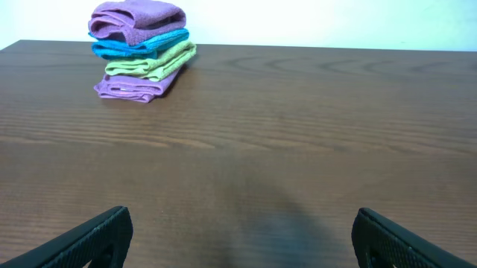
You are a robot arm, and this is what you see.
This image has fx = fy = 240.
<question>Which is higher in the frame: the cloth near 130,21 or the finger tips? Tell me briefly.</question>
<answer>In the frame, the cloth near 130,21 appears higher than the finger tips.</answer>
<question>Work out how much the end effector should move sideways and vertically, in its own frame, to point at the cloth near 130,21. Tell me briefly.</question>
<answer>Go 16.7 cm left and 6.6 cm up.</answer>
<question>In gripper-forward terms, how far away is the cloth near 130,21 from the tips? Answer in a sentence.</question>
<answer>Projected onto the approach axis, the distance from the fingertips to the cloth near 130,21 comes to 32.9 cm.</answer>
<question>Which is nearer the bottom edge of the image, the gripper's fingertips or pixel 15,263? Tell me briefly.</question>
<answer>Pixel 15,263 is closer to the bottom edge than the gripper's fingertips.</answer>
